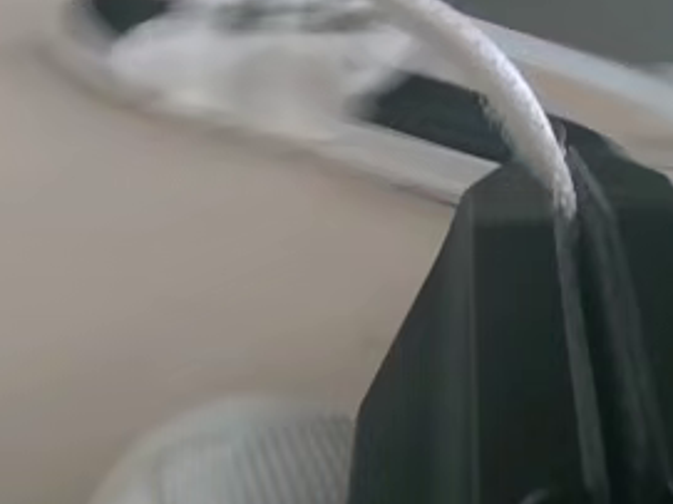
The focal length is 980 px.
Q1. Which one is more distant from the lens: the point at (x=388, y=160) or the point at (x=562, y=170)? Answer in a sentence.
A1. Comparing the point at (x=388, y=160) with the point at (x=562, y=170), the object at greater depth is the point at (x=388, y=160).

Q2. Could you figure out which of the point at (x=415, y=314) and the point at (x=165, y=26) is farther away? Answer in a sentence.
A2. From the camera's viewpoint, the farther of the point at (x=415, y=314) and the point at (x=165, y=26) is the point at (x=165, y=26).

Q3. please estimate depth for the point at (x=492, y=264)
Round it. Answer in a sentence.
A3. The depth of the point at (x=492, y=264) is 0.07 meters.

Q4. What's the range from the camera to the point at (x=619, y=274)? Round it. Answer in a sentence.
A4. The point at (x=619, y=274) is at a depth of 0.07 meters.

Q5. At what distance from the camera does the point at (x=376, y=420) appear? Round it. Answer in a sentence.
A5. As far as I can tell, the point at (x=376, y=420) is 0.07 meters from the camera.

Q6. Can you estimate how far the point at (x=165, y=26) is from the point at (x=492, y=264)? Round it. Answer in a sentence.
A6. Measured point to point, the point at (x=492, y=264) and the point at (x=165, y=26) are 0.39 meters apart.

